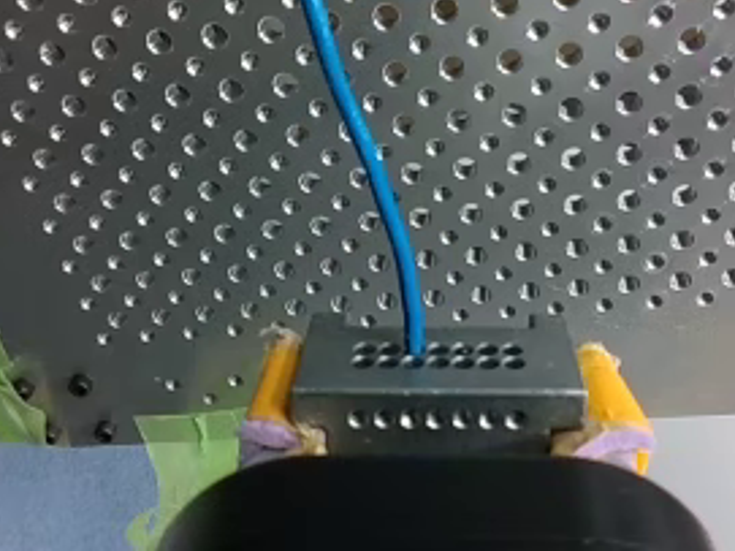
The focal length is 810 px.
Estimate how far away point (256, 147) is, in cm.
30.5
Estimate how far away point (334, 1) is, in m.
0.272
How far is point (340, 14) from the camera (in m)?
0.274
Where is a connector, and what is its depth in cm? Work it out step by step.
Pixel: (435, 394)
Opposite edges: (294, 384), (581, 384)
Size in the image = 581 - 294 = 287 px
Real size ~ 4.1 cm
Distance = focal length * real size / size in the image = 810 * 4.1 / 287 = 11.6 cm
